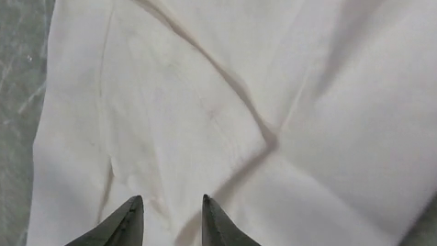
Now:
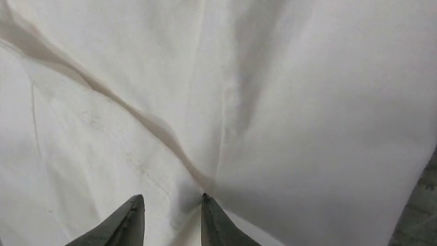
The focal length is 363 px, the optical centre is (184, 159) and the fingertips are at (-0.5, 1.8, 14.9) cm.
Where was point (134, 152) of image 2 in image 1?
[207, 99]
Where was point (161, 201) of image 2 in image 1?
[222, 146]
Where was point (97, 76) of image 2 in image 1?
[185, 25]
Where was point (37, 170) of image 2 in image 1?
[92, 104]
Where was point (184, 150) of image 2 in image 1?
[256, 105]
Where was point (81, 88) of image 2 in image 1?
[167, 33]
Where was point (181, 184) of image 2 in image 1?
[245, 134]
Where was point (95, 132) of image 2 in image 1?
[169, 76]
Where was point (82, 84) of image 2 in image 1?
[169, 29]
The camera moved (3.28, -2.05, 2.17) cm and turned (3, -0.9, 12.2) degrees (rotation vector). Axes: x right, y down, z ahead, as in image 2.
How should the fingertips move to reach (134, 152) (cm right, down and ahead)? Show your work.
Same point in image 1: (207, 99)
Lens distortion: small
With the camera's turn undone = (207, 99) rotated by (-3, 0.9, -12.2) degrees = (201, 114)
Disparity in x = 201 - 134 = 67 px
Pixels from centre = 201 - 184 = 17 px
Depth = (focal length × move right - pixels from centre × move ahead) / disparity = (363 × 3.28 - 17 × 2.17) / 67 = (1190.64 - 36.89) / 67 = 1153.75 / 67 = 17.2 cm
Right of the camera = (x - centre x) × depth / focal length = (134 - 184) × 17.2 / 363 = -2.4 cm
Down from the camera = (y - centre y) × depth / focal length = (152 - 159) × 17.2 / 363 = -0.3 cm
Offset = (right, down, depth) - fingertips = (-2.4, -0.3, 17.2) - (-0.5, 1.8, 14.9) = (-1.9, -2.1, 2.3) cm
Would the fingertips close on that exact spot? no
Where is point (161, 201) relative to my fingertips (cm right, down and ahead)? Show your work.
Same point in image 1: (222, 146)
Lens distortion: small
With the camera's turn undone = (222, 146) rotated by (-3, 0.9, -12.2) degrees = (226, 157)
Disparity in x = 226 - 161 = 65 px
Pixels from centre = 226 - 184 = 42 px
Depth = (focal length × move right - pixels from centre × move ahead) / disparity = (363 × 3.28 - 42 × 2.17) / 65 = (1190.64 - 91.14) / 65 = 1099.5 / 65 = 16.9 cm
Right of the camera = (x - centre x) × depth / focal length = (161 - 184) × 16.9 / 363 = -1.1 cm
Down from the camera = (y - centre y) × depth / focal length = (201 - 159) × 16.9 / 363 = 2.0 cm
Offset = (right, down, depth) - fingertips = (-1.1, 2.0, 16.9) - (-0.5, 1.8, 14.9) = (-0.6, 0.2, 2.0) cm
Would the fingertips close on that exact spot? maybe
